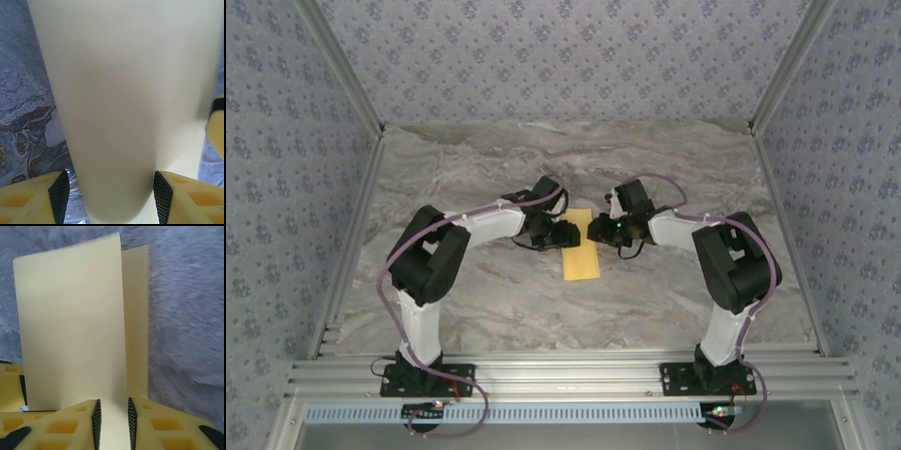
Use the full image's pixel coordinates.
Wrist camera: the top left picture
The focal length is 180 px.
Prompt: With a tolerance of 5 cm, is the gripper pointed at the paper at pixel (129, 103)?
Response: Yes

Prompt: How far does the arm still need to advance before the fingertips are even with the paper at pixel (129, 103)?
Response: 16 mm

